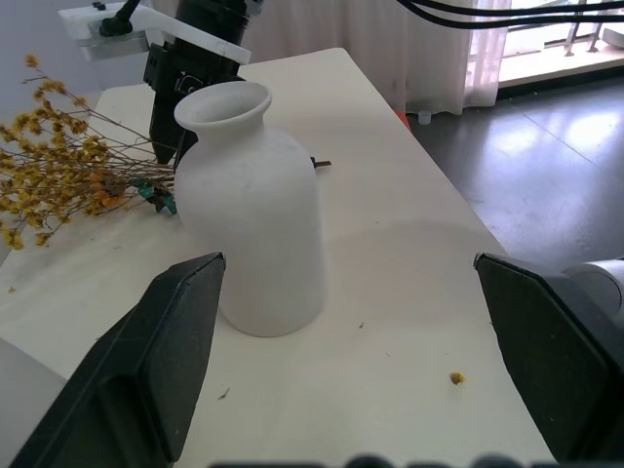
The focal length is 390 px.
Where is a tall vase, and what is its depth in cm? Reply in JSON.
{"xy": [246, 180], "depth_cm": 19.2}
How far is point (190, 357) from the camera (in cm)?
7.6
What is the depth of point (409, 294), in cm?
26.3
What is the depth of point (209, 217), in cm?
19.2
